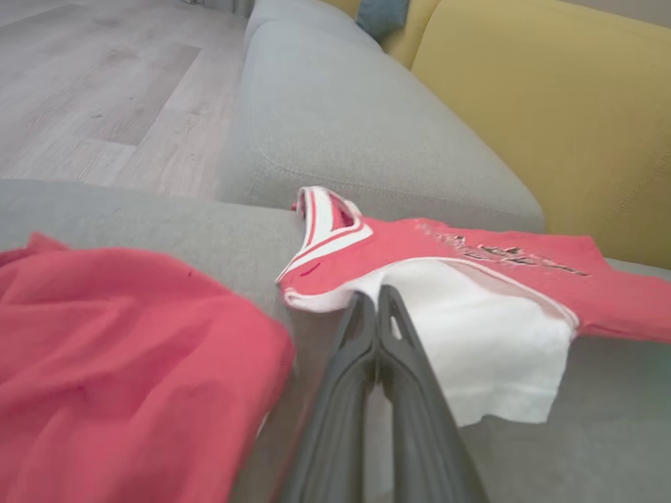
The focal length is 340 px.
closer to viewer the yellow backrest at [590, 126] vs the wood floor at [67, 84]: the yellow backrest
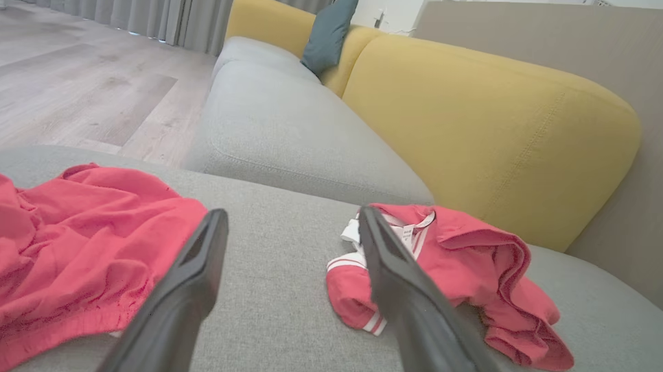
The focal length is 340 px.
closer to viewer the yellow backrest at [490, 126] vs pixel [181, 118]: the yellow backrest at [490, 126]
